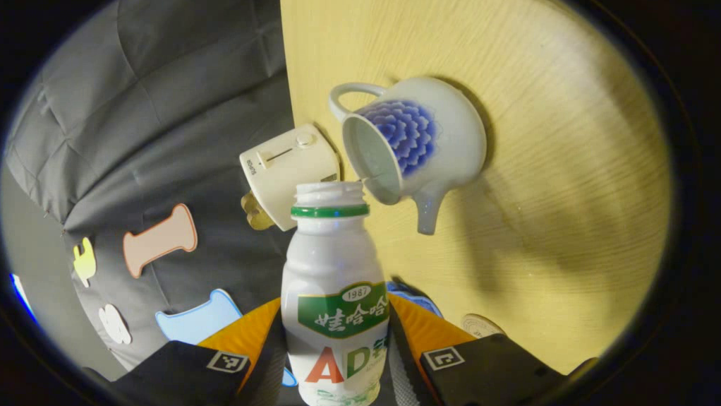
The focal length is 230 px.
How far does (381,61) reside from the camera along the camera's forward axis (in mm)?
171

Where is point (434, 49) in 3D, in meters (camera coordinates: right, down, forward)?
(0.054, -0.117, 0.115)

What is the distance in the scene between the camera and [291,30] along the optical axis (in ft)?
0.955

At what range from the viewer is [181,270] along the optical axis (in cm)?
51.2

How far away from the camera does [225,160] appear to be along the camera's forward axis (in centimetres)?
67.8

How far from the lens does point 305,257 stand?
93 millimetres

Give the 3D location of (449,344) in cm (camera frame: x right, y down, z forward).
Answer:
(4.0, 6.8, 7.5)

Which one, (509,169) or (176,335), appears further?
(176,335)

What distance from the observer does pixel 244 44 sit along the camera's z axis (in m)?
0.453

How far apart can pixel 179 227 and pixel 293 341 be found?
0.722 m

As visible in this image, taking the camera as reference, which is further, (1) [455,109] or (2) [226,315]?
(2) [226,315]

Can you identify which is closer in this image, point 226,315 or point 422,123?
point 422,123

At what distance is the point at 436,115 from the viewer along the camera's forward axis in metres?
0.111

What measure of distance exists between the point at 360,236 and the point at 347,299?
0.032 m

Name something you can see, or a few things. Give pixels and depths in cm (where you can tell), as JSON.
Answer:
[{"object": "toaster", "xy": [288, 171], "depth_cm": 38.4}, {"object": "open teapot", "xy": [417, 134], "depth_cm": 10.8}, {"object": "coaster", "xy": [481, 325], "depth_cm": 22.4}, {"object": "water bottle", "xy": [335, 303]}, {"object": "table", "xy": [549, 176]}]

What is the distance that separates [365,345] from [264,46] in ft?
2.645

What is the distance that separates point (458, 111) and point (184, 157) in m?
0.865

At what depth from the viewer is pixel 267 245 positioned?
0.615 m
